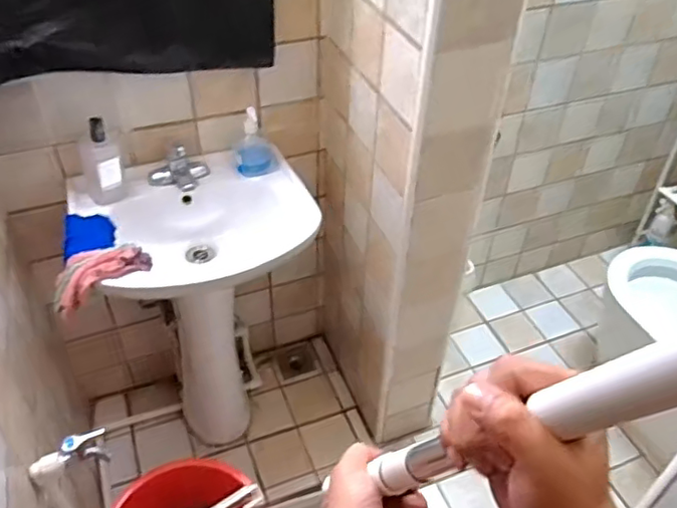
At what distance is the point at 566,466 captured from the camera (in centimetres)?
30.5

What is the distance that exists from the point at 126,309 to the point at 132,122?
1.925ft

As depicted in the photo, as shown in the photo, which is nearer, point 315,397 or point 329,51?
point 329,51

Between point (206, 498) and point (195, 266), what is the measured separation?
531 mm

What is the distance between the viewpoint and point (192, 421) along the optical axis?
175.0 cm

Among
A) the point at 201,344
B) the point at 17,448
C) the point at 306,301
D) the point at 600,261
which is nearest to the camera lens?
the point at 17,448

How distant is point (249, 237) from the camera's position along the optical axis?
1.418 m

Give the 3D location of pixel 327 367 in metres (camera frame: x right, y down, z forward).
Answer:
(-0.035, 0.374, 1.995)

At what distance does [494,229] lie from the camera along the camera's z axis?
210.6cm

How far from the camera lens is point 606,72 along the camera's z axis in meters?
1.856

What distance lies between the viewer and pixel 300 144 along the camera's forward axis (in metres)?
1.550

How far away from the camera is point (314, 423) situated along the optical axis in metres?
1.854

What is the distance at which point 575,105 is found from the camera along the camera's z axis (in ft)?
6.197

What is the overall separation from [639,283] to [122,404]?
1.572 meters

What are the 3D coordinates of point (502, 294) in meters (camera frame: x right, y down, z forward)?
(0.607, 0.150, 2.249)

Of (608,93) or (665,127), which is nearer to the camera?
(608,93)

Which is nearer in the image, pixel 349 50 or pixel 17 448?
pixel 17 448

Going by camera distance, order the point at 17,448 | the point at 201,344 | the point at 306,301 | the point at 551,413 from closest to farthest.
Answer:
the point at 551,413
the point at 17,448
the point at 201,344
the point at 306,301

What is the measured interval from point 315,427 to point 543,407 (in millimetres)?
1610

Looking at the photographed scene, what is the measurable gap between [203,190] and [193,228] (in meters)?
0.099

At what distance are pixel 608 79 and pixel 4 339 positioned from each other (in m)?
1.771

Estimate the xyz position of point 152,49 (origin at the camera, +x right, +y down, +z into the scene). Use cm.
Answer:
(-37.6, -41.3, 122.9)

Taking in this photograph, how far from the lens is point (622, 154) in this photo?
2.169 meters
